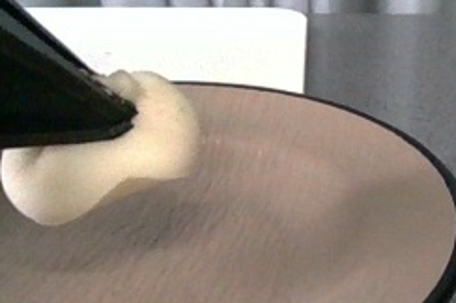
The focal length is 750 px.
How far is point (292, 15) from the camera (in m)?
0.608
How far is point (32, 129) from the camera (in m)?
0.210
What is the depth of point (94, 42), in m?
0.563
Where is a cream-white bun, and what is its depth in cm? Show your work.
Position in the image: (53, 186)
Opposite edges: (2, 181), (192, 107)
Apparent size = sqrt((192 - 2)**2 + (181 - 107)**2) = 204 px
Real size ~ 6.4 cm
Depth = focal length * real size / apparent size = 750 * 6.4 / 204 = 23.5 cm
